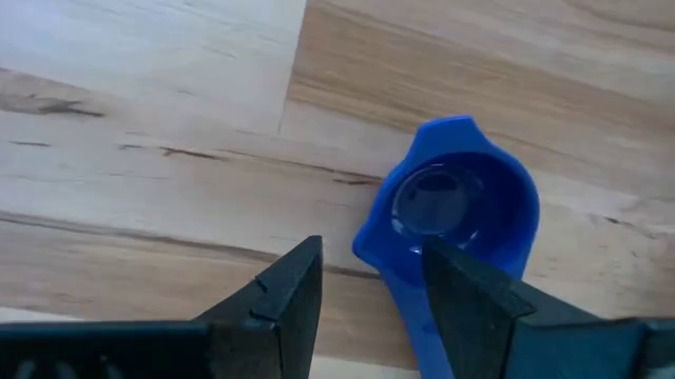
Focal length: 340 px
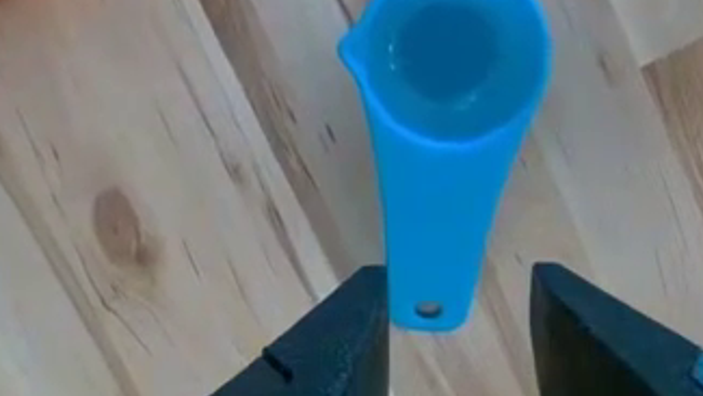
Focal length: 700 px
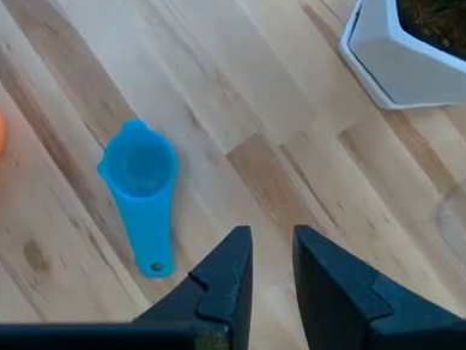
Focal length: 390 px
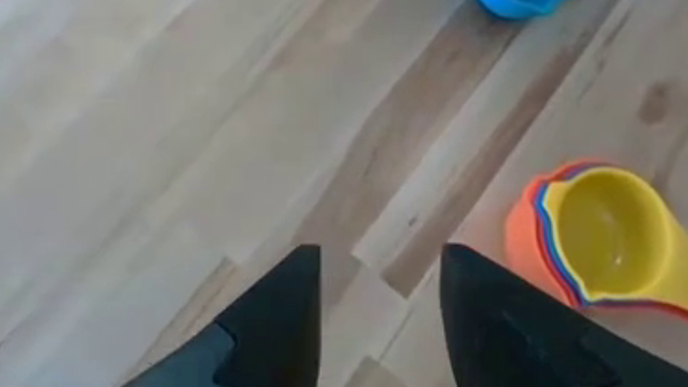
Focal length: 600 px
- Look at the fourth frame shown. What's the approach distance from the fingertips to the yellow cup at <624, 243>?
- About 0.217 metres, forward only.
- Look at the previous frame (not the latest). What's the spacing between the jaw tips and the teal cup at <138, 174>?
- I'd put it at 0.250 metres.
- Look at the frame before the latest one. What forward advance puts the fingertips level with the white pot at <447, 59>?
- Roughly 0.119 metres.
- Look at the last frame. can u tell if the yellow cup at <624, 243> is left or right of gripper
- Looks like right.
